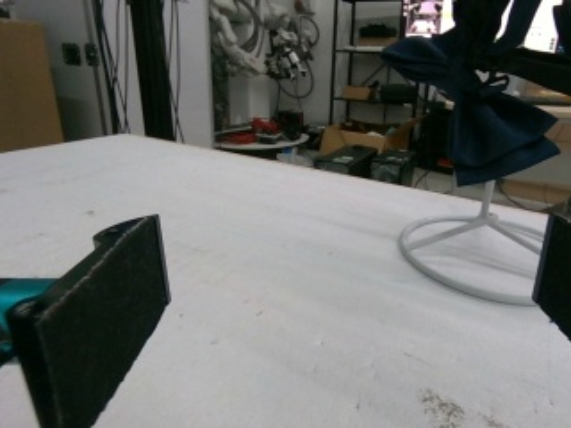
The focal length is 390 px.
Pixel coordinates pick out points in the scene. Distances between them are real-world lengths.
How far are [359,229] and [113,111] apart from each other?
1.27 metres

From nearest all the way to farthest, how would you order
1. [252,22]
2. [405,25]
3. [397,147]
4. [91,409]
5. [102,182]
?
[91,409]
[102,182]
[405,25]
[397,147]
[252,22]

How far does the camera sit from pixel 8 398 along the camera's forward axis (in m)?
0.17

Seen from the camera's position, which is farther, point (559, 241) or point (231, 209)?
point (231, 209)

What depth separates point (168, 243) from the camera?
12.23 inches

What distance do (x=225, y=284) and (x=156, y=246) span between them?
6.75 inches

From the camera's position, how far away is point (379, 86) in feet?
10.16

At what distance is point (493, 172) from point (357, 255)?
0.12 m

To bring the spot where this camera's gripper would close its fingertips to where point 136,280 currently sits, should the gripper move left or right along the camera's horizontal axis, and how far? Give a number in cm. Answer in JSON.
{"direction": "left", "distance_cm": 4.6}

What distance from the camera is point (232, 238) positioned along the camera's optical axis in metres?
0.32

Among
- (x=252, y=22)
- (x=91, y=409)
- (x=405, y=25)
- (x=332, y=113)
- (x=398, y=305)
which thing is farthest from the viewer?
(x=332, y=113)

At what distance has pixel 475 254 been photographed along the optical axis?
29.5cm

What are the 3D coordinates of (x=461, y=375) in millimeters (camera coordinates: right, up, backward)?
(85, -78, -182)

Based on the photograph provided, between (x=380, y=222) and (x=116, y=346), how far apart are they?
305 millimetres

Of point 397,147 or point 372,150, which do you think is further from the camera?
point 397,147

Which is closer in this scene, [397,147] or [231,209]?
[231,209]

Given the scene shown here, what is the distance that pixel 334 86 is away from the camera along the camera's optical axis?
3302 millimetres

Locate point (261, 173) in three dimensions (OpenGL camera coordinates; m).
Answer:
(-0.029, 0.050, -0.488)

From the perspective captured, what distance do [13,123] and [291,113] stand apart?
2145 mm

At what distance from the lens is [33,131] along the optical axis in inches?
70.95

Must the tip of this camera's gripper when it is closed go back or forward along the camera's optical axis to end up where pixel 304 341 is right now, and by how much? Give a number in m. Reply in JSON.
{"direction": "forward", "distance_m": 0.094}

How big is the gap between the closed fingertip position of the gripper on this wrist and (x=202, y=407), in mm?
108

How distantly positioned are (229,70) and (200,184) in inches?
107.90

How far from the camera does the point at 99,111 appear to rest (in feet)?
6.96

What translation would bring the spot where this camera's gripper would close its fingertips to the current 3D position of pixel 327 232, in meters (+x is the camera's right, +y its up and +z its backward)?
(0.020, -0.010, -0.219)

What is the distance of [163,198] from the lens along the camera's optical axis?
40.4 cm

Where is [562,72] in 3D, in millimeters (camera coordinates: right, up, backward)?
(150, 77, -200)
